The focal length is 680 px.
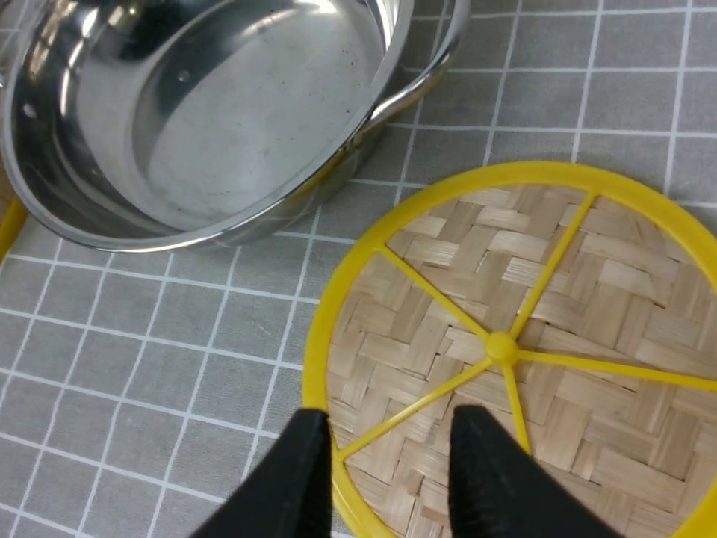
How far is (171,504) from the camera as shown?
1.265 ft

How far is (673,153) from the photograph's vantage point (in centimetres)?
35.2

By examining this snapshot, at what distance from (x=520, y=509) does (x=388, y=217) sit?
0.31m

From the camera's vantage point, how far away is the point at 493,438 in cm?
10.0

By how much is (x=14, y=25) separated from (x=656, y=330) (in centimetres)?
58.7

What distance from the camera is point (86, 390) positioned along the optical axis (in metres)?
0.43

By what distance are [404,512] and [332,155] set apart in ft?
0.58

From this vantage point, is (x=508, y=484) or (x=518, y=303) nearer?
(x=508, y=484)

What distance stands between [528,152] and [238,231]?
167 mm

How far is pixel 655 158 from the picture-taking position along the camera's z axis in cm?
35.5

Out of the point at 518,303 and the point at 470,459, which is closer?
the point at 470,459

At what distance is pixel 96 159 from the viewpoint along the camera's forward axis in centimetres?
47.1

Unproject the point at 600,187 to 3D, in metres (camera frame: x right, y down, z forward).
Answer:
(0.122, -0.041, 0.343)

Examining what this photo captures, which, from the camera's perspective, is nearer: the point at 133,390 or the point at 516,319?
the point at 516,319

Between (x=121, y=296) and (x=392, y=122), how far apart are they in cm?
21.2

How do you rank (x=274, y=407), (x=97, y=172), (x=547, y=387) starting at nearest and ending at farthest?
1. (x=547, y=387)
2. (x=274, y=407)
3. (x=97, y=172)

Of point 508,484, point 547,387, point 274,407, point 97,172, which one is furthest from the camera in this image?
point 97,172

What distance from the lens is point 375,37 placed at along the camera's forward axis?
437 millimetres

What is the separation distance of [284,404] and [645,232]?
210mm

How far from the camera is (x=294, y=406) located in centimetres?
37.9

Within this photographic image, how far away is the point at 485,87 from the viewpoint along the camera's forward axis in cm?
40.8

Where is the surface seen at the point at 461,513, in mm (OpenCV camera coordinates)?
(16, 38, 105)

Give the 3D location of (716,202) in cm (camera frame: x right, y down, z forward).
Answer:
(17.7, -3.3, 33.6)
